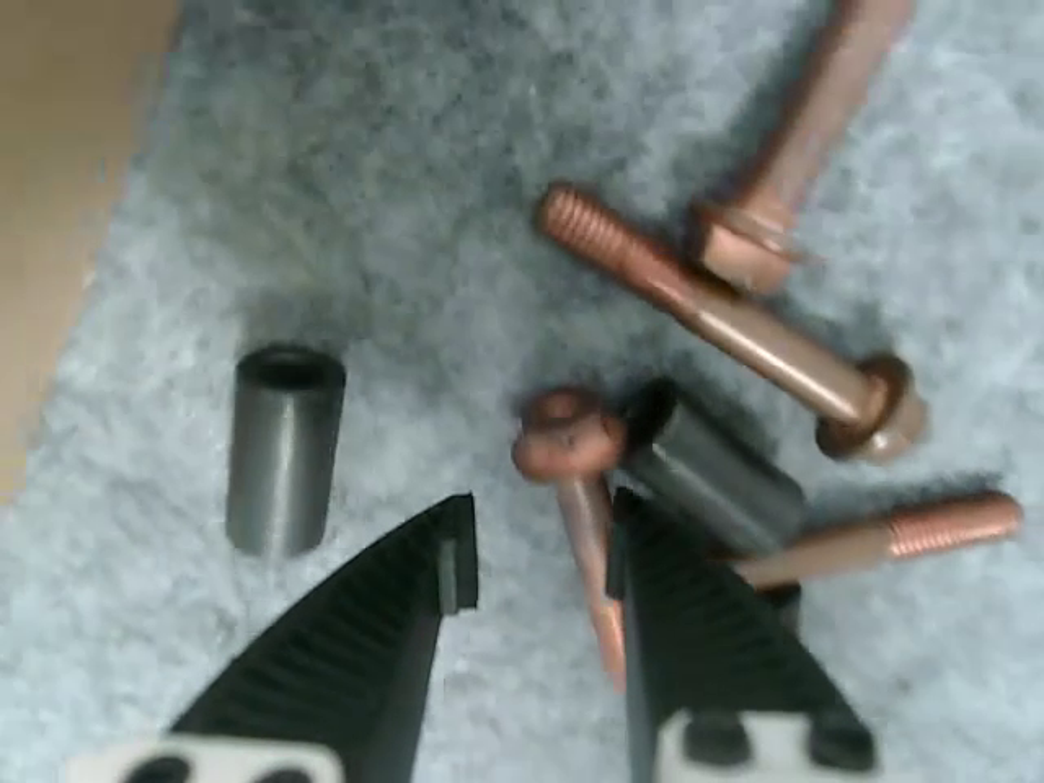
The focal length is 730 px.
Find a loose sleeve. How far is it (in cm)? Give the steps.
Location: (286, 447)
Opposite edges: (275, 556), (293, 345)
Size in the image = √((293 − 275)² + (556 − 345)²) = 212 px
Physical size ≈ 3.7 cm
Distance = focal length × physical size / size in the image = 730 × 3.7 / 212 = 12.7 cm
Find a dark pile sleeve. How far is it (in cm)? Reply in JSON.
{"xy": [708, 475], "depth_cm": 12.7}
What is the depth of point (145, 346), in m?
0.13
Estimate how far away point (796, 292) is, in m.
0.13
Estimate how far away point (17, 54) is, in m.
0.07
